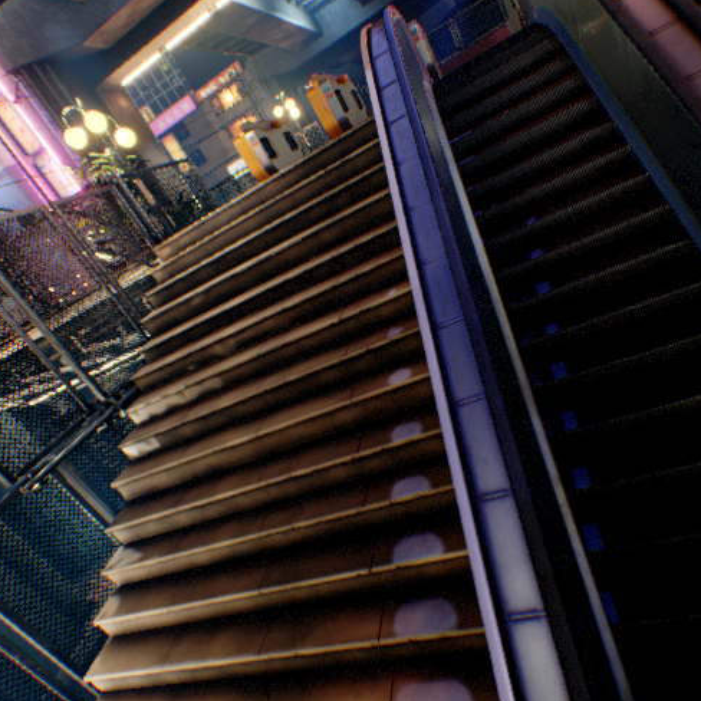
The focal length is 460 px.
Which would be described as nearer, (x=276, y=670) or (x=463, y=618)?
(x=463, y=618)

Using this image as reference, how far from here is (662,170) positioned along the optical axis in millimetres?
3477

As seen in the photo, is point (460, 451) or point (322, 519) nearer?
point (460, 451)

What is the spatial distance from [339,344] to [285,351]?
610 mm

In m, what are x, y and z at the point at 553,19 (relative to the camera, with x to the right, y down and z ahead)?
(2.23, -3.63, 4.84)

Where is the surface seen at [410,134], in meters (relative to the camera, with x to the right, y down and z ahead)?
(0.53, -1.90, 3.96)

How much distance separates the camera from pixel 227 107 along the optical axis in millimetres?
48247

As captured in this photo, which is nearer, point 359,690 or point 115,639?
point 359,690

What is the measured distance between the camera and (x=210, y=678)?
388cm

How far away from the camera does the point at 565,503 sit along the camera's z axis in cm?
301

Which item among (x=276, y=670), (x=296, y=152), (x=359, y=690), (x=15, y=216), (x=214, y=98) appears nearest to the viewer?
(x=359, y=690)

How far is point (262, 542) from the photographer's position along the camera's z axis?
159 inches

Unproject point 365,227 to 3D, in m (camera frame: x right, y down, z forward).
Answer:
(0.17, -1.35, 4.98)

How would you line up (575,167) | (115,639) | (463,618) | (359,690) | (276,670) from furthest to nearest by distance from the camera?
(115,639), (575,167), (276,670), (359,690), (463,618)

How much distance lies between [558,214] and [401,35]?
3071 millimetres

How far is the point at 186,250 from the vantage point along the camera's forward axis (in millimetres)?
6841

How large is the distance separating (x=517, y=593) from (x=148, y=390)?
16.4 feet

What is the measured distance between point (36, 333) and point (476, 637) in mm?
9090

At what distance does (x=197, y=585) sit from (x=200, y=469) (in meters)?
1.06

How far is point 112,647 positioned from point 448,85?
7.04 metres

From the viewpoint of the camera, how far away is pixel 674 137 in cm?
302

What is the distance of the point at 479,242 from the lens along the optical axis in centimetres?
418

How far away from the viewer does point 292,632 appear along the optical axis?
138 inches
